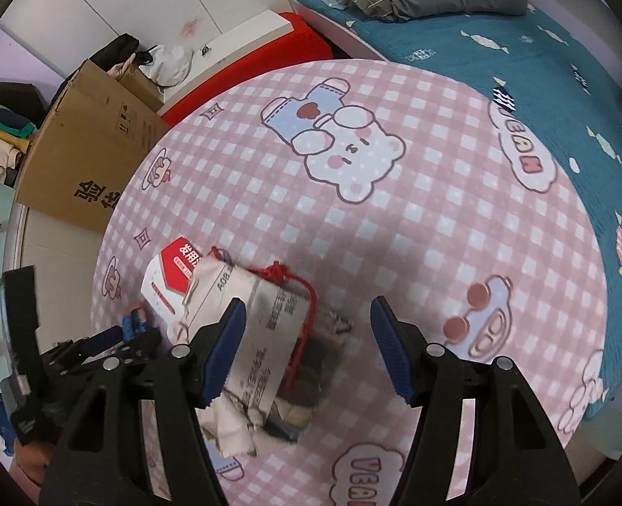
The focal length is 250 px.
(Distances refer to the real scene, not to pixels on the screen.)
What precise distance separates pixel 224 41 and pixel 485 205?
1.227 m

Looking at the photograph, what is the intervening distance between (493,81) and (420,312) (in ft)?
2.219

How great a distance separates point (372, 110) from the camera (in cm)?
17.7

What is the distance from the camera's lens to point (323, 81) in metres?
0.196

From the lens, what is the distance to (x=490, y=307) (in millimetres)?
130

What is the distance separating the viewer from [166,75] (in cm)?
73.0

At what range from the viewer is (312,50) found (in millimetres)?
813

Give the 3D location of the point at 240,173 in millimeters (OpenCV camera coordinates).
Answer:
(-60, -66, 200)

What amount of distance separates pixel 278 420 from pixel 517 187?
235 mm

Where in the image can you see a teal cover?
(512, 67)

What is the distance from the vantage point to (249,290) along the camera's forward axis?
15.0 centimetres

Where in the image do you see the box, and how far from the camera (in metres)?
[172,280], 0.176 metres

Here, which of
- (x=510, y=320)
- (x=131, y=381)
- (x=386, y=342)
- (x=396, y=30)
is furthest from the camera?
(x=396, y=30)

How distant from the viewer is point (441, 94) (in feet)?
0.531

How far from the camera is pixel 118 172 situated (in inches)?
23.45

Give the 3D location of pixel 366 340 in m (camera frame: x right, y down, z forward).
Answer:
(0.035, 0.055, 0.150)

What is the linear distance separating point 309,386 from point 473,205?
0.161m

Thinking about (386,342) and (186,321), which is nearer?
(386,342)

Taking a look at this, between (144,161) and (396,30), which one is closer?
(144,161)
